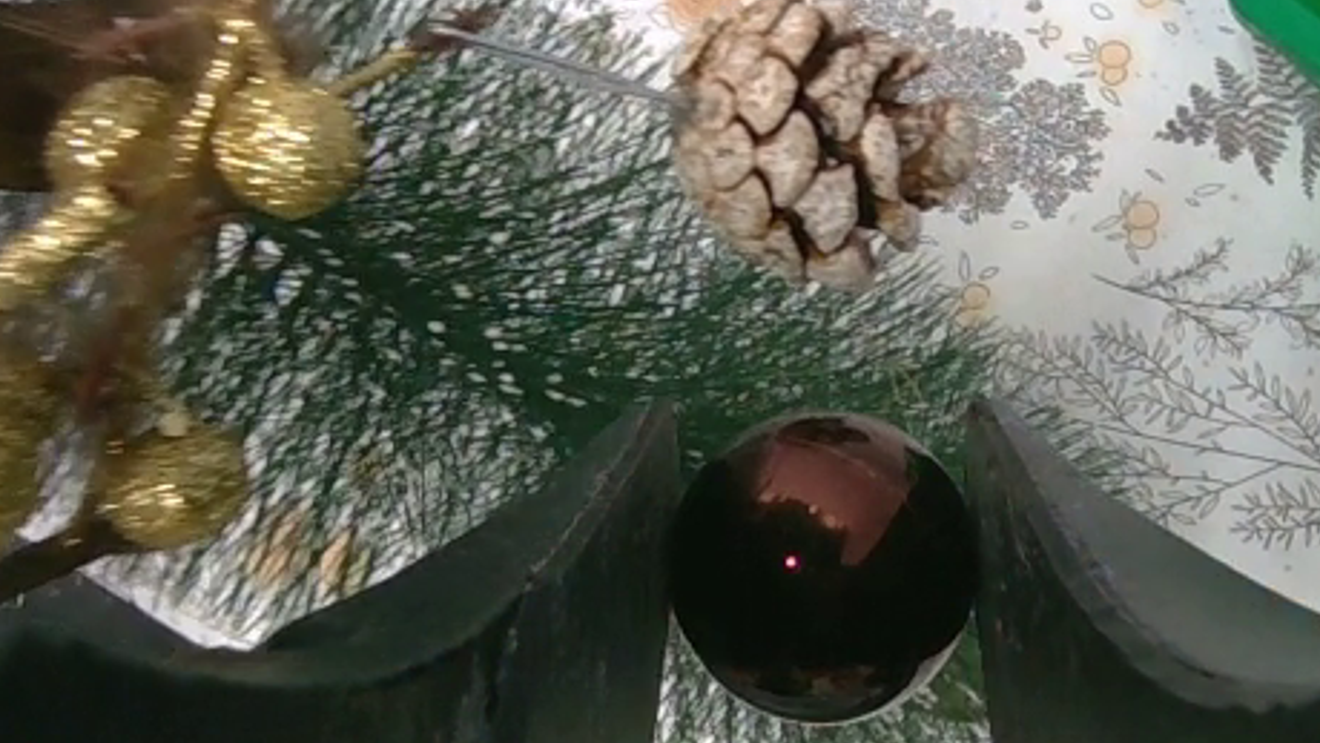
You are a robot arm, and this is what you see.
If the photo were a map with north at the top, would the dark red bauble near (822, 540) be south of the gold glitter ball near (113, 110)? yes
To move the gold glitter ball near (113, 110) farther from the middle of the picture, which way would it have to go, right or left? left
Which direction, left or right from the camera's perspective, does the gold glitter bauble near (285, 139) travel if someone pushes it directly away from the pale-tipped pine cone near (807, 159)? left
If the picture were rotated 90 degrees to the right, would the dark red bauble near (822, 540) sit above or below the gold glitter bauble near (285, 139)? below
